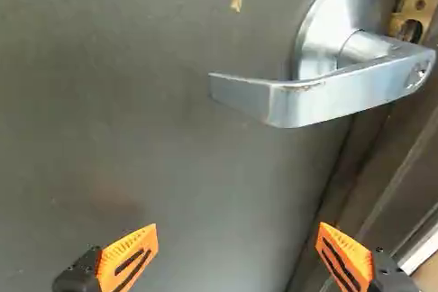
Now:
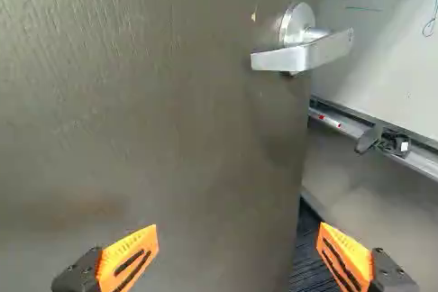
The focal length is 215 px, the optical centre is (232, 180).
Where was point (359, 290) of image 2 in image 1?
on the gripper
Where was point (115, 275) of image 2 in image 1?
on the gripper
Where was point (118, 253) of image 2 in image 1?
on the gripper
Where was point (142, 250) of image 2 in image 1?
on the gripper
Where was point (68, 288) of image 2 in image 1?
on the gripper
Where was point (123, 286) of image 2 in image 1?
on the gripper
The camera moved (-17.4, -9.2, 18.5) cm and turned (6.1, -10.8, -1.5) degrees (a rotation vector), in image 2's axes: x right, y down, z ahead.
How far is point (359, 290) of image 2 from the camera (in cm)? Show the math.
Match in image 1: it moves with the camera, so can't triangulate
Estimated depth ~ 12.3 cm
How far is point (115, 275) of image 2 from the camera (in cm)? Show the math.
Match in image 1: it moves with the camera, so can't triangulate
Estimated depth ~ 13.1 cm
